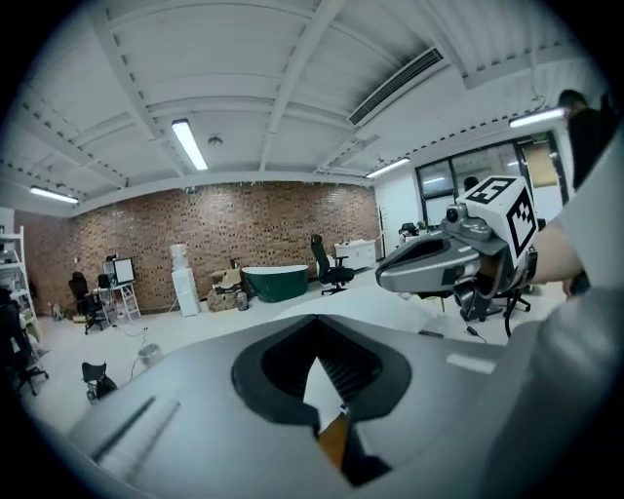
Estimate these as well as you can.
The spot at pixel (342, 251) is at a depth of 374 cm.
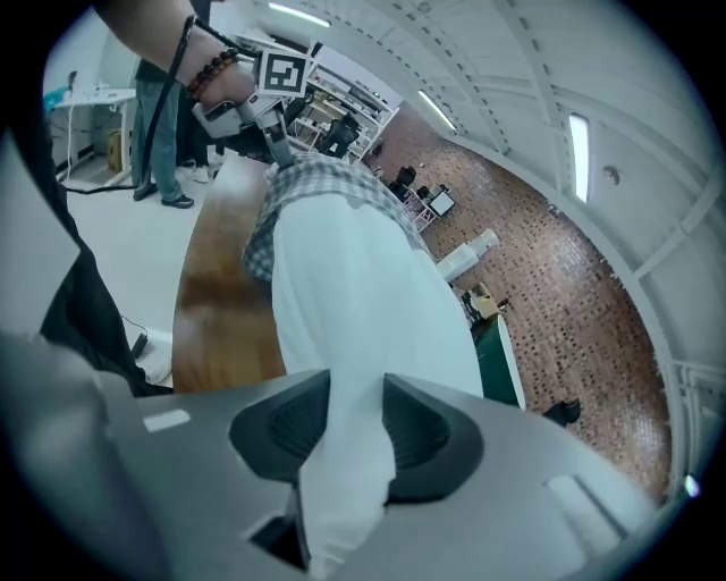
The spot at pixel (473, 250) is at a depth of 246 cm.
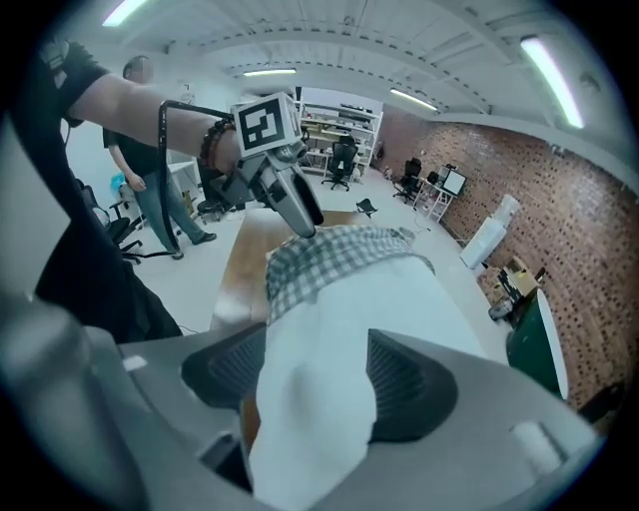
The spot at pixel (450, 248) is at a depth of 217 cm.
